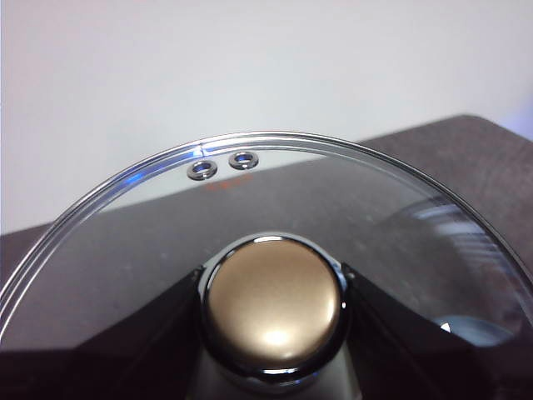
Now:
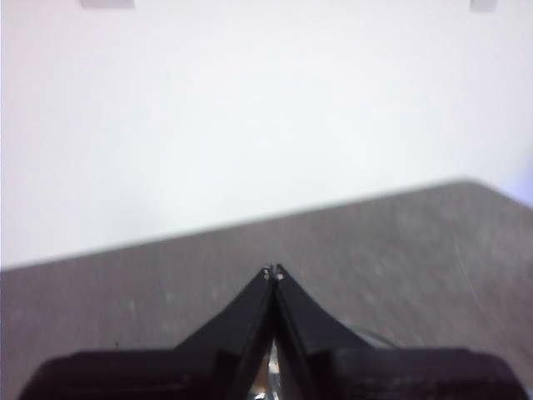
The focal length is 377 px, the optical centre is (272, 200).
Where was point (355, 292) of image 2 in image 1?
[346, 241]
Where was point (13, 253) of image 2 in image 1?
[8, 222]
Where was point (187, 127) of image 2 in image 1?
[166, 81]
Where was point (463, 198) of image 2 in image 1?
[460, 135]
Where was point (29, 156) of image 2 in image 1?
[6, 124]
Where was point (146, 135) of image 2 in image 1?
[124, 93]
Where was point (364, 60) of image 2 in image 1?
out of view
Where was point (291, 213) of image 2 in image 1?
[283, 162]
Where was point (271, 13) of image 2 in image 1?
out of view
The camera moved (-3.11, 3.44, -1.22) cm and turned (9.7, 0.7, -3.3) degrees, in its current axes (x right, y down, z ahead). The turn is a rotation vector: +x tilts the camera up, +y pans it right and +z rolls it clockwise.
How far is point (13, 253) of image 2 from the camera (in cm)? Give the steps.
Same point in image 1: (8, 222)
Lens distortion: small
With the camera's turn undone = (8, 222) rotated by (-9.7, -0.7, 3.3) degrees = (-7, 272)
Parallax in x = -7 - 13 = -20 px
Pixels from centre = -7 - 272 = -279 px
Depth = (focal length * move right - pixels from centre * move ahead) / parallax = (377 * (-3.11) - (-279) * (-1.22)) / (-20) = (-1172.47 - 340.38) / (-20) = -1512.85 / (-20) = 75.6 cm
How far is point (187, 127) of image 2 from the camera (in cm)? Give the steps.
Same point in image 1: (166, 81)
Lens distortion: small
With the camera's turn undone = (166, 81) rotated by (-9.7, -0.7, 3.3) degrees = (170, 142)
Parallax in x = 170 - 187 = -17 px
Pixels from centre = 170 - 272 = -102 px
Depth = (focal length * move right - pixels from centre * move ahead) / parallax = (377 * (-3.11) - (-102) * (-1.22)) / (-17) = (-1172.47 - 124.44) / (-17) = -1296.91 / (-17) = 76.3 cm
